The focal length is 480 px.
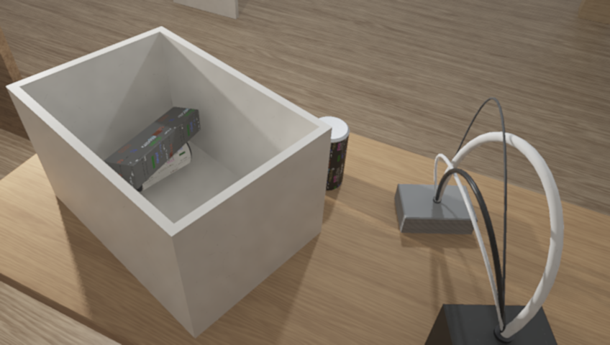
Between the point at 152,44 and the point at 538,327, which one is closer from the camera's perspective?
the point at 538,327

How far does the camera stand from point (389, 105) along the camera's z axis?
244.6 centimetres

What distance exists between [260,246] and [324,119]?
26.1cm

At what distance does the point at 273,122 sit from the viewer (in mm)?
714

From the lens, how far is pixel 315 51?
9.172 feet

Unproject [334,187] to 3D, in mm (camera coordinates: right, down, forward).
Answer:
(52, 27, 860)

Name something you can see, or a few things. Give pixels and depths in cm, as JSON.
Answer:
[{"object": "box", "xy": [155, 145], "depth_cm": 71.2}]

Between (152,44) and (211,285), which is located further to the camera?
(152,44)

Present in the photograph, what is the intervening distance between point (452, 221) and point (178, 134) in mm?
462

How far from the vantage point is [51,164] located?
0.731m

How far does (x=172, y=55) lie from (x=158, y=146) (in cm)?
19.0

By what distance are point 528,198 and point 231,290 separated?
55.9 centimetres

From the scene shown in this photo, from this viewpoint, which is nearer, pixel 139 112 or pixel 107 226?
pixel 107 226

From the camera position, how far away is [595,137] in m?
2.332

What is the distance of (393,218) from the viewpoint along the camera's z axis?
0.827m

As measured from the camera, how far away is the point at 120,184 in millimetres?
553

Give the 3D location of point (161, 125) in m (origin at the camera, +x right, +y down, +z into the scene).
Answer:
(-0.229, -0.075, 0.772)

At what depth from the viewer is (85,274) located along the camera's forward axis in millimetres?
719
